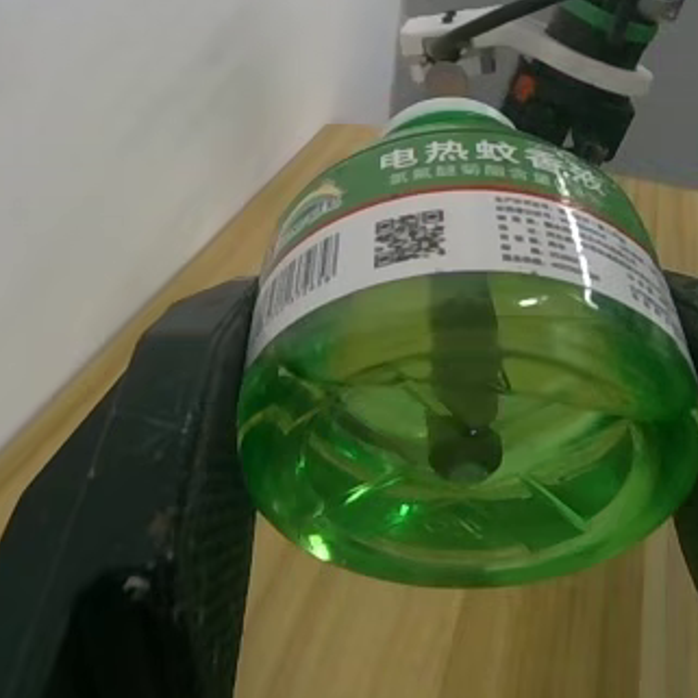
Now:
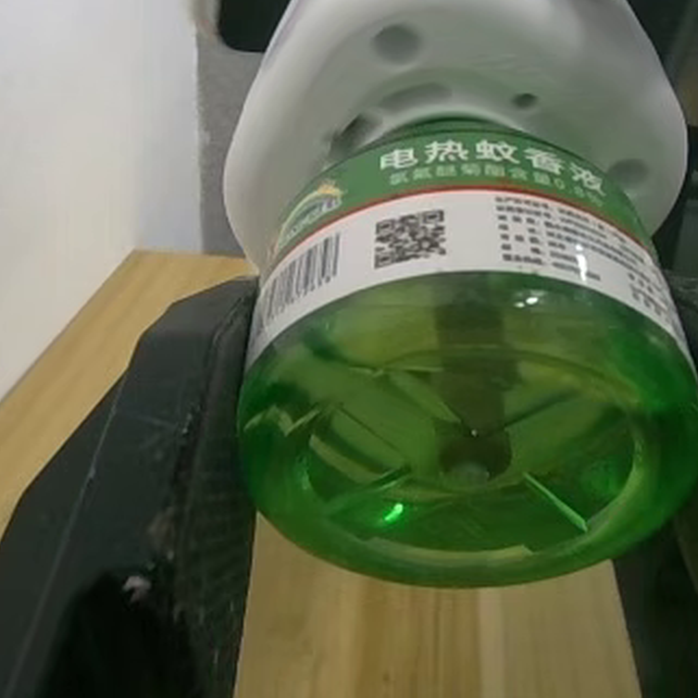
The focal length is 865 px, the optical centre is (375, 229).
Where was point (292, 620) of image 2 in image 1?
hidden
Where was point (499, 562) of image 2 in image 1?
on the gripper
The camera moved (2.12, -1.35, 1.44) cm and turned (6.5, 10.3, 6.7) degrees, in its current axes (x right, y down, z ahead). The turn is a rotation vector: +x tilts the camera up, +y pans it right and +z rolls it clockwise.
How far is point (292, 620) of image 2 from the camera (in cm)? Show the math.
In image 1: hidden, so can't triangulate
Estimated depth ≈ 31.3 cm
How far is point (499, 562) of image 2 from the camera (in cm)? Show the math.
In image 1: it moves with the camera, so can't triangulate
Estimated depth ≈ 8.3 cm
